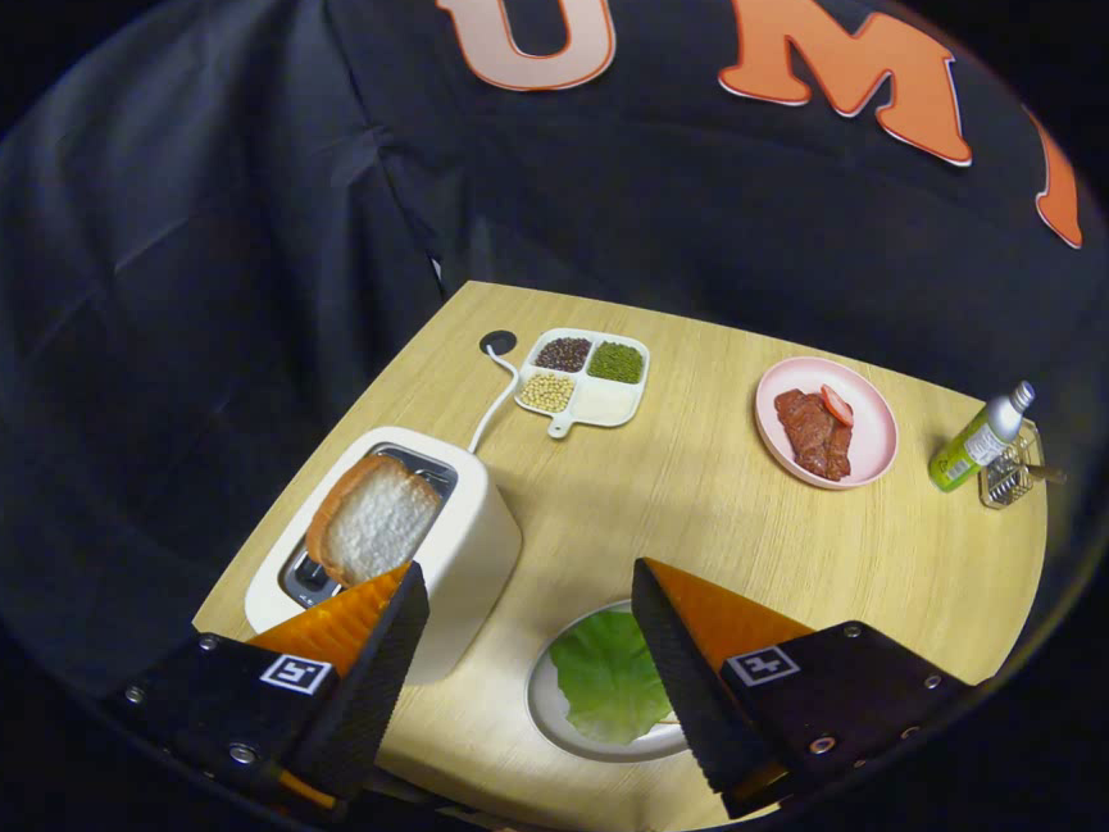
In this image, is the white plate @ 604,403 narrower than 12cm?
No
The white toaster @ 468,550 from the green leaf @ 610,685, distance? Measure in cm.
18.5
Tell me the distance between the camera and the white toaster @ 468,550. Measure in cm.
25.4
